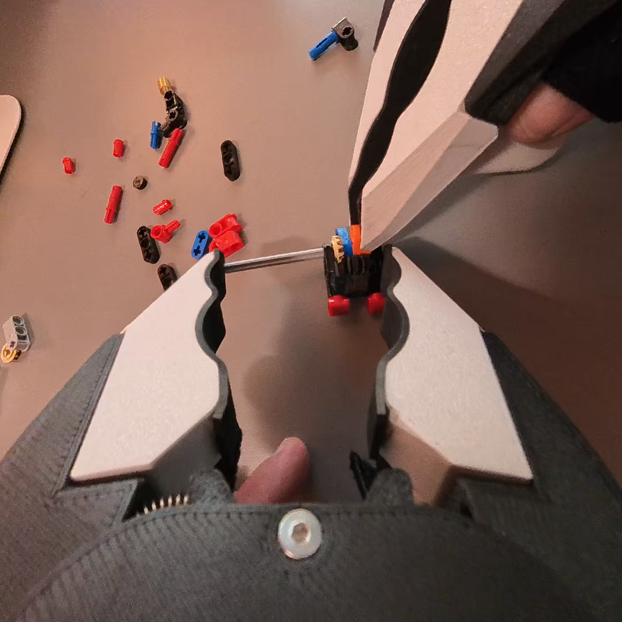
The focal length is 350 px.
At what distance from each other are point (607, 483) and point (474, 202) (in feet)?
0.37

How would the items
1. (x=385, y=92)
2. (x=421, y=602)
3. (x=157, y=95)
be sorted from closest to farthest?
(x=421, y=602), (x=385, y=92), (x=157, y=95)

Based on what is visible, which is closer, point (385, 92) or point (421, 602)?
point (421, 602)

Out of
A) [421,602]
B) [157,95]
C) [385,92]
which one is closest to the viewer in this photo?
[421,602]

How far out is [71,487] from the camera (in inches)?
2.36

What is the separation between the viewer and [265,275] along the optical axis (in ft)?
0.56

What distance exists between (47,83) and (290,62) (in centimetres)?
20.5

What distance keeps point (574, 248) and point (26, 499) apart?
6.67 inches

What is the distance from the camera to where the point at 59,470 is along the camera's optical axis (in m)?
0.06

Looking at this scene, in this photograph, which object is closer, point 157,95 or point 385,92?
point 385,92

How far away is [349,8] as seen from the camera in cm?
18.0

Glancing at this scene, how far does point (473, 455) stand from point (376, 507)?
0.02 m

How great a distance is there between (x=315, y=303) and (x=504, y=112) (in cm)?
9.8

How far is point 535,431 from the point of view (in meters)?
0.07

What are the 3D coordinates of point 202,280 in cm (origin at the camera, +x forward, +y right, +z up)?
(11.0, -3.4, 1.0)

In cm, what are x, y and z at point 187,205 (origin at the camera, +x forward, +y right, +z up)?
(19.2, -6.9, 6.0)

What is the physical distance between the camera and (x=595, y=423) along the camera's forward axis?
0.12 meters

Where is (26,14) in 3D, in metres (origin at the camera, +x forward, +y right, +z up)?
(0.282, -0.246, 0.258)

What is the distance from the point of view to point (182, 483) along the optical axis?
69 mm

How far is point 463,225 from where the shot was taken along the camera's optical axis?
14.5 centimetres

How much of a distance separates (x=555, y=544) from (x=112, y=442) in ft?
0.24

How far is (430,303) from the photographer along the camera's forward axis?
10.2cm
